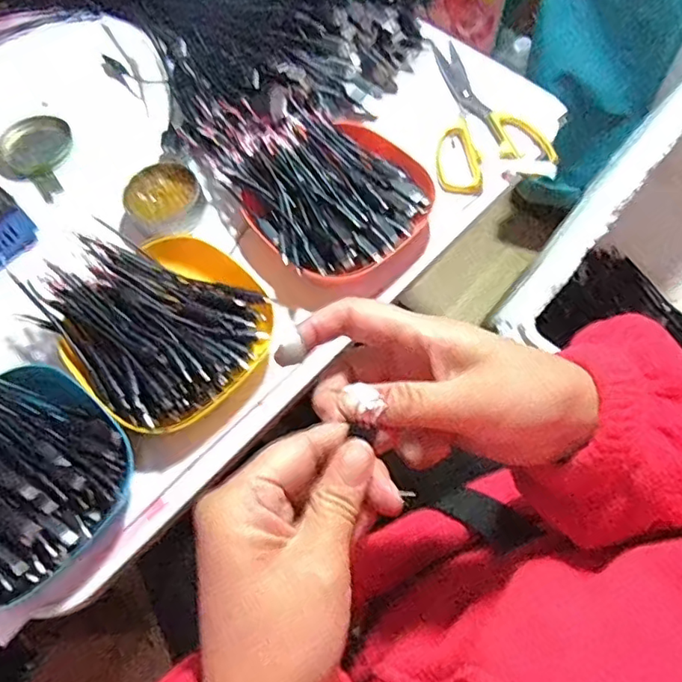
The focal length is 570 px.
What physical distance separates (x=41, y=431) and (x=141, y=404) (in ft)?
0.240

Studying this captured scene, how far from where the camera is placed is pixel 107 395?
1.264ft

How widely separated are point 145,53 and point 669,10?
566 mm

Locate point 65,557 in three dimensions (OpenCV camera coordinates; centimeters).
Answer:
(-16.8, 13.2, 34.6)

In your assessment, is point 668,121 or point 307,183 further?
point 668,121

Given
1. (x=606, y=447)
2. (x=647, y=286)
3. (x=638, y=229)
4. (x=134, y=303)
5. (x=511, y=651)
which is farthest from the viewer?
(x=638, y=229)

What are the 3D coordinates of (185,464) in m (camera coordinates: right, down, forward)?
(-0.110, 0.087, 0.403)

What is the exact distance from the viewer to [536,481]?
0.989 ft

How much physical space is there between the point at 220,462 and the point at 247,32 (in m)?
0.384

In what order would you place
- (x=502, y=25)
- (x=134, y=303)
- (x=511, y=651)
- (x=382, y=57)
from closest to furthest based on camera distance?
(x=511, y=651)
(x=134, y=303)
(x=382, y=57)
(x=502, y=25)

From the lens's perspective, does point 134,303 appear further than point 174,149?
No

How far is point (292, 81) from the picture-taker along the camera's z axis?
0.483 meters

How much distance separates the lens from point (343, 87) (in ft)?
1.638

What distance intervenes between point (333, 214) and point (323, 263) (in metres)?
0.045

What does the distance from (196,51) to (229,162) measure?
13.7cm

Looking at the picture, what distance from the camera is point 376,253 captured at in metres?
0.433

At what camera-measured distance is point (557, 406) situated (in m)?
0.259

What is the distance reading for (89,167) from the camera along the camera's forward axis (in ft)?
1.713

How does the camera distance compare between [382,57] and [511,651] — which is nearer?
[511,651]

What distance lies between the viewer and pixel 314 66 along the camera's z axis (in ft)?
1.636

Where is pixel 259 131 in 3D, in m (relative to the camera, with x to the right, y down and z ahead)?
(-0.067, -0.171, 0.466)

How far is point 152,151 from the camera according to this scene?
0.524m

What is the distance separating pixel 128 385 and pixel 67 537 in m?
0.099
